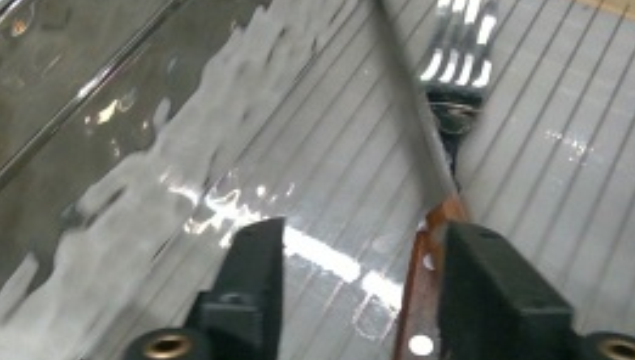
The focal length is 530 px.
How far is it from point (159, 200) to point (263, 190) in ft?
0.13

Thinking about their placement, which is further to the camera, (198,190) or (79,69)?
(198,190)

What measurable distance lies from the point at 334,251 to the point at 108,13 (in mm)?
105

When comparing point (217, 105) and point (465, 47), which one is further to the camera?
point (465, 47)

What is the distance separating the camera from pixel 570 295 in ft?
0.55

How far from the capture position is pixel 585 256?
174 mm

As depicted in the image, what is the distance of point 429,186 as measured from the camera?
0.19 meters

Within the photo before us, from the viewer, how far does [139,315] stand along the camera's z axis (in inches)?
6.86

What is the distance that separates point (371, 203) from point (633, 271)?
3.48 inches

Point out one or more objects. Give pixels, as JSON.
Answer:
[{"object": "wood-handled fork", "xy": [429, 295]}]

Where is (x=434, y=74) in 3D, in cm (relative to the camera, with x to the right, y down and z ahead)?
(4.6, -4.2, 21.5)

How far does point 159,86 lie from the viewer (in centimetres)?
14.4

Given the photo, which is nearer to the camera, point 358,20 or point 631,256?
point 631,256

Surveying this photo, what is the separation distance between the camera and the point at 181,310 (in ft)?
0.57

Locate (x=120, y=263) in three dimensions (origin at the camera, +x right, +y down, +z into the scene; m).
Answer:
(-0.064, 0.027, 0.169)

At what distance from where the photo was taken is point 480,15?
229mm

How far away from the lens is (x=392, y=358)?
0.515ft

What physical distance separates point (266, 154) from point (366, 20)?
0.08 m
